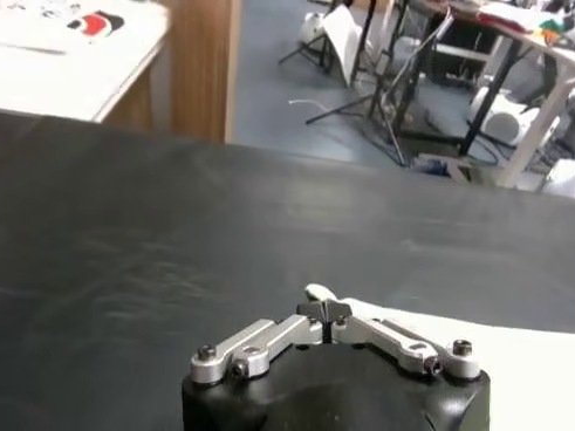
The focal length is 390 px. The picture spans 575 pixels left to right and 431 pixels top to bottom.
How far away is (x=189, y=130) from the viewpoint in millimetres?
980

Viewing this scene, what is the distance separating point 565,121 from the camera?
2.754 metres

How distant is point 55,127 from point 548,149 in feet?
10.415

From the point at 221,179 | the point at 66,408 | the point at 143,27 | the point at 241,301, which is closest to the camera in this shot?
the point at 66,408

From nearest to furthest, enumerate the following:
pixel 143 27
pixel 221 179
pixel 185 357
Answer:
pixel 185 357
pixel 221 179
pixel 143 27

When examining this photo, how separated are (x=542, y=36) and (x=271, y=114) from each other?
142.0 cm

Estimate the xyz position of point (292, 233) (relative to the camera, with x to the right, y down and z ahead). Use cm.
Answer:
(0.4, 1.5, 31.3)

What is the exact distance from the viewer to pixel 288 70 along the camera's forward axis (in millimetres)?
2994

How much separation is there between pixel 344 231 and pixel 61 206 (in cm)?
22.0

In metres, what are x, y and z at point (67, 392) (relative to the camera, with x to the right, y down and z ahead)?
(-0.109, 0.088, 0.194)

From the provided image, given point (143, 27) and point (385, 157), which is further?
point (385, 157)

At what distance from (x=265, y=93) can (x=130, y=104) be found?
1.791 metres

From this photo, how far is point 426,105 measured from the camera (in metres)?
2.977

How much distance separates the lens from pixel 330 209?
1.143 ft

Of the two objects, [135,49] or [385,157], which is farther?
[385,157]

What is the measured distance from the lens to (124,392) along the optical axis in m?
0.199

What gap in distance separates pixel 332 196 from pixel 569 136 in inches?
125.82

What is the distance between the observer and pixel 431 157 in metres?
2.167

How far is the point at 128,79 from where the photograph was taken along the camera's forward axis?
0.549 metres

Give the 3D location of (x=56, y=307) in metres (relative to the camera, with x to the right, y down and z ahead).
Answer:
(-0.134, 0.053, 0.229)

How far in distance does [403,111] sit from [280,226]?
6.541 feet

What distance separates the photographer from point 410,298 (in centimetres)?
28.2

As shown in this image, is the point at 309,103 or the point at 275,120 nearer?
the point at 275,120
